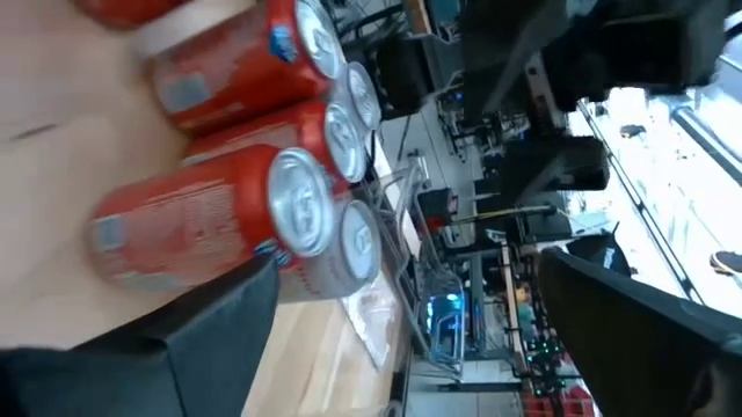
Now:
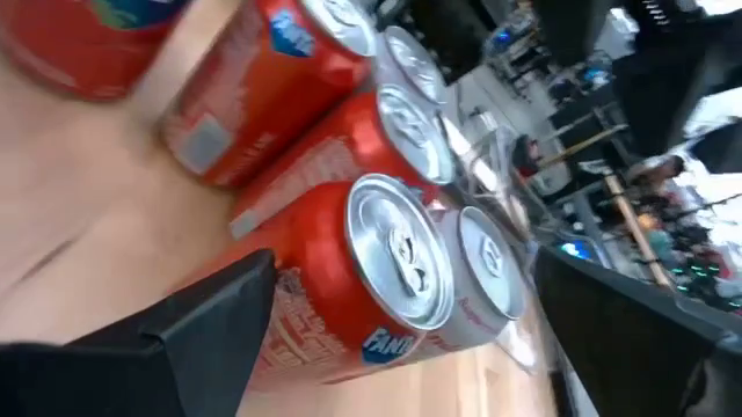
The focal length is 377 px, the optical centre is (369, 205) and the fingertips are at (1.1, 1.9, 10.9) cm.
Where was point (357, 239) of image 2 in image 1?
[274, 186]
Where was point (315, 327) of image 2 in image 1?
[230, 226]
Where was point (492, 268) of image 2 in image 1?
[360, 247]
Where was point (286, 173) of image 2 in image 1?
[243, 137]
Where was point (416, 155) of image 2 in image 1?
[341, 157]
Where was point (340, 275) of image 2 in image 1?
[255, 202]
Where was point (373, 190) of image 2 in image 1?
[296, 160]
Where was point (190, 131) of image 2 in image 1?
[178, 79]
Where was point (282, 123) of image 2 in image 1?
[253, 100]
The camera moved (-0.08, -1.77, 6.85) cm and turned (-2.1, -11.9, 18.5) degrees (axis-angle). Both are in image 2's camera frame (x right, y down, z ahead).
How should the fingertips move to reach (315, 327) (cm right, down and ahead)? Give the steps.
Match in image 1: (230, 226)
Lens distortion: small
With the camera's turn undone = (230, 226) rotated by (2.1, 11.9, -18.5) degrees = (323, 240)
Parallax in y = 240 - 327 = -87 px
Pixels from centre = 240 - 205 = 35 px
Depth = (focal length * move down - pixels from centre * move ahead) / parallax = (377 * (-1.77) - 35 * 6.85) / (-87) = (-667.29 - 239.75) / (-87) = -907.04 / (-87) = 10.4 cm
Right of the camera = (x - centre x) * depth / focal length = (315 - 369) * 10.4 / 377 = -1.5 cm
Down from the camera = (y - centre y) * depth / focal length = (327 - 205) * 10.4 / 377 = 3.4 cm
From the fingertips = (right, down, depth) - fingertips = (-1.5, 3.4, 10.4) - (1.1, 1.9, 10.9) = (-2.6, 1.5, -0.5) cm
If I closed now, would that point be between the fingertips? maybe
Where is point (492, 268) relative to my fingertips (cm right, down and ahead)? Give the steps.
Match in image 1: (360, 247)
Lens distortion: small
With the camera's turn undone = (360, 247) rotated by (2.1, 11.9, -18.5) degrees = (450, 222)
Parallax in y = 222 - 268 = -46 px
Pixels from centre = 222 - 205 = 17 px
Depth = (focal length * move down - pixels from centre * move ahead) / parallax = (377 * (-1.77) - 17 * 6.85) / (-46) = (-667.29 - 116.45) / (-46) = -783.74 / (-46) = 17.0 cm
Right of the camera = (x - centre x) * depth / focal length = (492 - 369) * 17.0 / 377 = 5.5 cm
Down from the camera = (y - centre y) * depth / focal length = (268 - 205) * 17.0 / 377 = 2.8 cm
From the fingertips = (right, down, depth) - fingertips = (5.5, 2.8, 17.0) - (1.1, 1.9, 10.9) = (4.4, 0.9, 6.1) cm
If I closed now, would that point be between the fingertips? no
